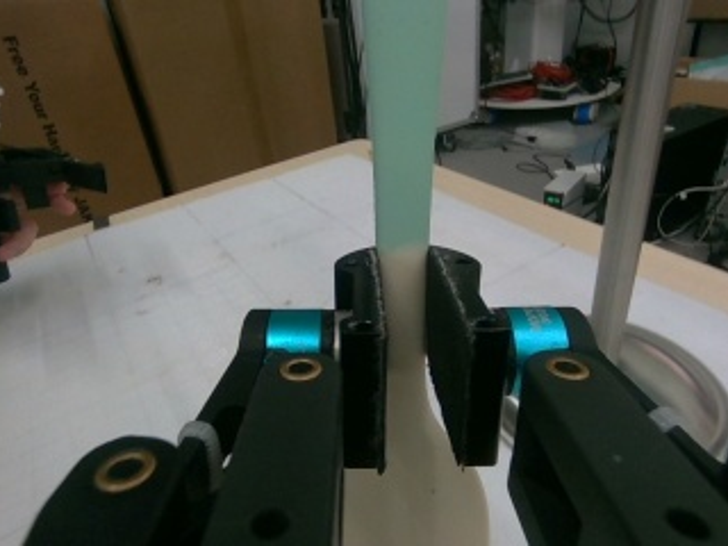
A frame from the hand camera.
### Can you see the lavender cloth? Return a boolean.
false

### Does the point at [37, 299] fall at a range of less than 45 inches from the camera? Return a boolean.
true

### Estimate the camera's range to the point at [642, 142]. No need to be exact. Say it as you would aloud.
nine inches

